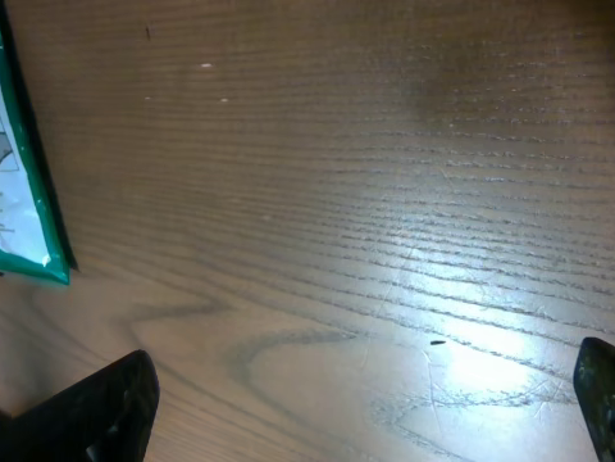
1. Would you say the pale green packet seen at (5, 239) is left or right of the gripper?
Should be left.
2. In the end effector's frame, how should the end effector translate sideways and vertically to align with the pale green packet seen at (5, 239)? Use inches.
It's 9.5 in left and 2.1 in down in the gripper's frame.
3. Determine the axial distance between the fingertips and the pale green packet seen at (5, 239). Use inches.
7.1 in along the approach axis.
